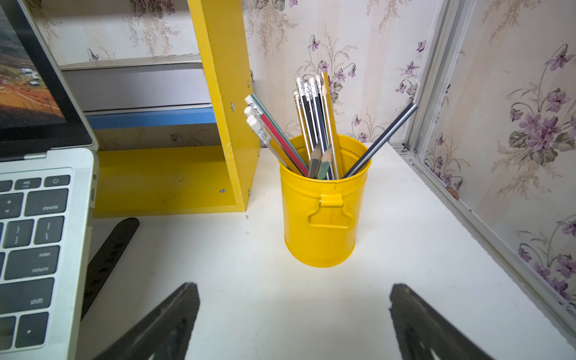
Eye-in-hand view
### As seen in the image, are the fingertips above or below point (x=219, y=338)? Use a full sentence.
In the image, the fingertips are above point (x=219, y=338).

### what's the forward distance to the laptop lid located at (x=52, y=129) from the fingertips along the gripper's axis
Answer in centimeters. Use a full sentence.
Along the tool axis, the laptop lid located at (x=52, y=129) sits beyond the tool tip by 7.9 centimeters.

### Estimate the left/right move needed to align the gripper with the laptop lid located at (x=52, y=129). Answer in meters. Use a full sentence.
Seen from the wrist camera, the laptop lid located at (x=52, y=129) is offset from the fingertips by 0.170 meters left.

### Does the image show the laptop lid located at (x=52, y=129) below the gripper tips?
No.

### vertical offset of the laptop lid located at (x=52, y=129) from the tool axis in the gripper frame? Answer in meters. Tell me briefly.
Go 0.053 meters up.

